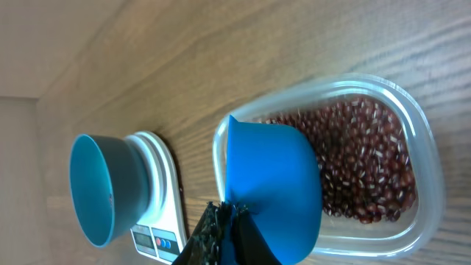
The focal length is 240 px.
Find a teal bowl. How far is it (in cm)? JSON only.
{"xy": [101, 149], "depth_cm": 31.4}
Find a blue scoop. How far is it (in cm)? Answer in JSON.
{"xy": [272, 177], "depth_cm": 10.2}
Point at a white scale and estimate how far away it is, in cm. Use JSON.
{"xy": [159, 235], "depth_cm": 38.8}
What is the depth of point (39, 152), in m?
0.939
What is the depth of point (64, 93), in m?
0.709
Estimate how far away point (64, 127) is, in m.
0.727
